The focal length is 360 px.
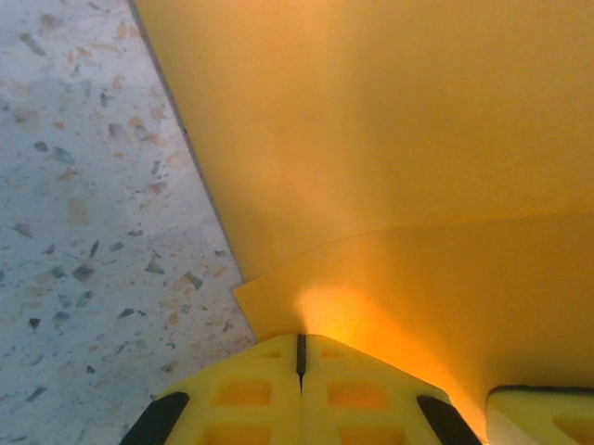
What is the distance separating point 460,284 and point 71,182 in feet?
0.251

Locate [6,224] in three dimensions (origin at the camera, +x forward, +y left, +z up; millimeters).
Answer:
(60, 49, 0)

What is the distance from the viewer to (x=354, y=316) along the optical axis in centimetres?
8.9

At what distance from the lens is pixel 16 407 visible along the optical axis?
2.60 inches

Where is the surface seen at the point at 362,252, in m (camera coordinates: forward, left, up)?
(0.085, -0.015, -0.007)

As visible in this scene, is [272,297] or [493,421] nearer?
[493,421]

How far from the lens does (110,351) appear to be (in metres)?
0.072

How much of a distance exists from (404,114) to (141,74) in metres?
0.051

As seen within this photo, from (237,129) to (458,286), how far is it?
5.5 centimetres

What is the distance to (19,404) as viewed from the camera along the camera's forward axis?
0.217ft

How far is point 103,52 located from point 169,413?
62 millimetres

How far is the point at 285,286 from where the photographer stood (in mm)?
87

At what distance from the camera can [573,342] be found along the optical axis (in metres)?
0.062

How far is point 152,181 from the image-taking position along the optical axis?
0.070 m

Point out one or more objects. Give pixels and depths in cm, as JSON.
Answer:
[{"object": "paper", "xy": [390, 139], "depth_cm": 7.6}]

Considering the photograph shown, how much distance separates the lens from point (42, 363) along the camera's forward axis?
2.63 inches
